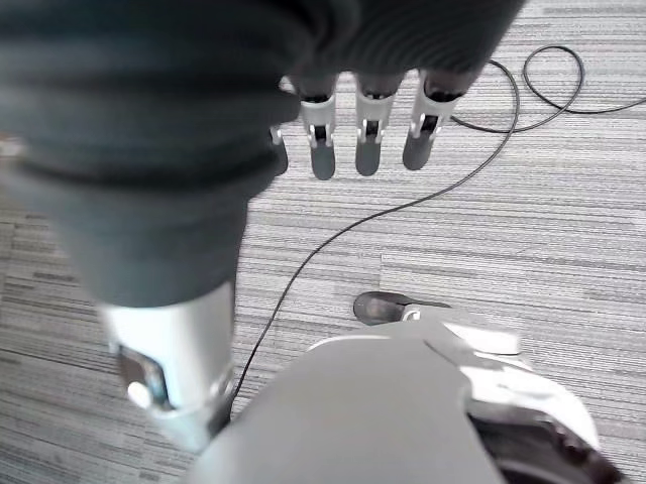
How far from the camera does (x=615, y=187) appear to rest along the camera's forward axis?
0.543 m

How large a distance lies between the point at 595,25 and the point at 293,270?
73.0 centimetres

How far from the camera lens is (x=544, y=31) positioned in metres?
0.599

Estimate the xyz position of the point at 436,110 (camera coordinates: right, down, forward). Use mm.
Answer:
(53, -61, 132)

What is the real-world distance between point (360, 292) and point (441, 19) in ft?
1.891

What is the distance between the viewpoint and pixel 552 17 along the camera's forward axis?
23.54 inches

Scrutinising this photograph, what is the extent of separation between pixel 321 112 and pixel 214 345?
11.3 centimetres

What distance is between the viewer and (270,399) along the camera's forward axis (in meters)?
0.095

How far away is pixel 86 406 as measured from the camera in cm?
75.5

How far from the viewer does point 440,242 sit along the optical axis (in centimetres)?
60.0

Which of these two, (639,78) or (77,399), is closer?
(639,78)

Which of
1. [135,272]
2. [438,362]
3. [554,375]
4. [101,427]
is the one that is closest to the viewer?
[135,272]

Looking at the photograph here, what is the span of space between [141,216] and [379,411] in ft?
0.250

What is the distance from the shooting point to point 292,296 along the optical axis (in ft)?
2.153

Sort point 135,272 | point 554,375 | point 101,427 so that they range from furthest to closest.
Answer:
point 101,427
point 554,375
point 135,272

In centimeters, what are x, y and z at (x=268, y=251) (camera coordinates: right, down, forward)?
(-8.3, -1.2, 67.9)

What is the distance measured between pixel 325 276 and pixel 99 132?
1.986 feet

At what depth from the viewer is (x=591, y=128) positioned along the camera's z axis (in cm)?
56.1

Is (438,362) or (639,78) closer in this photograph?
(438,362)

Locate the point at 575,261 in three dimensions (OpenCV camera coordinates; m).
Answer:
(0.456, 0.007, 0.543)

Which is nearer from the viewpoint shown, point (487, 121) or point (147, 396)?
point (147, 396)

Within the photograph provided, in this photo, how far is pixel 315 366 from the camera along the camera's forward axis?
110mm

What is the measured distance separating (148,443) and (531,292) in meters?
0.829
